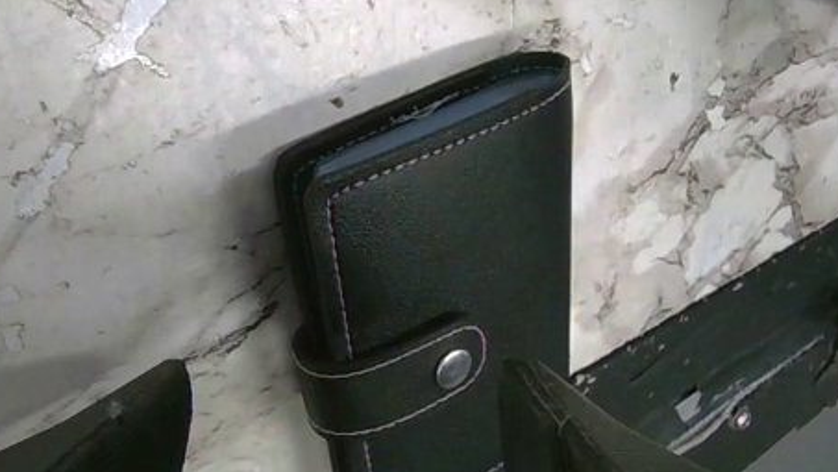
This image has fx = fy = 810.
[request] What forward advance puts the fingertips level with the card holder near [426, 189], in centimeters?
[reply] Around 3.6 cm forward.
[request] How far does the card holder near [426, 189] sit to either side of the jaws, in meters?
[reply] Best guess: 0.016 m to the right.
